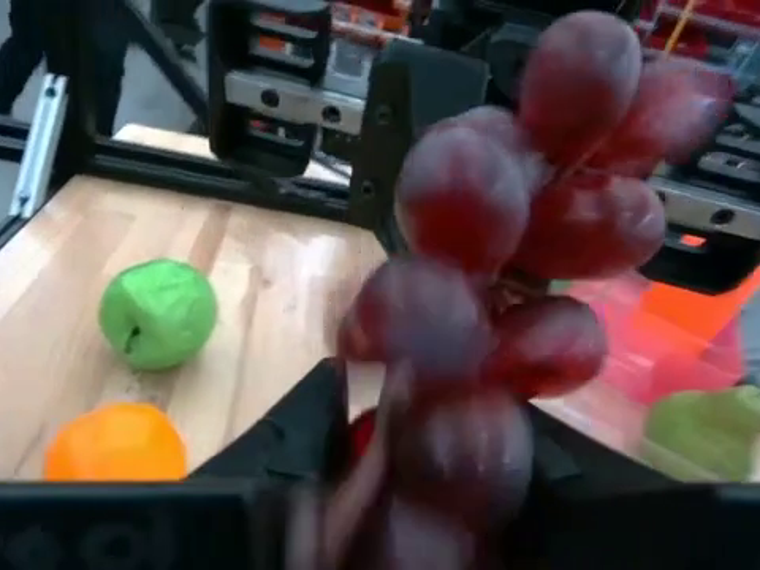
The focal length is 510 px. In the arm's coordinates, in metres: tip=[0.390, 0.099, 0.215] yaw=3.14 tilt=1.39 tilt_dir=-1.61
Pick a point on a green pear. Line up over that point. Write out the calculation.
Green pear: pixel (706, 426)
Going straight down, the gripper lands at: (388, 371)
Gap right in the picture ≈ 0.290 m
Gap up in the picture ≈ 0.176 m (measured in the arm's xy plane; from this camera angle, the point appears below the landing spot)
Picture right, in the arm's axes = (cos(yaw), sin(yaw)) = (cos(3.14), sin(3.14)) = (-1.000, 0.002)
Picture up, in the arm's axes = (-sin(yaw), cos(yaw)) = (-0.002, -1.000)
Move = gap right × picture right + gap up × picture up = 0.290 × (-1.000, 0.002) + 0.176 × (-0.002, -1.000) = (-0.290, -0.175) m
Target = tip + move = (0.390, 0.099) + (-0.290, -0.175) = (0.100, -0.076) m
Length of the move = √((-0.290)² + (-0.175)²) = 0.339 m
Lined up to begin with (within 0.02 m)? 0.339 ≥ 0.02, so no
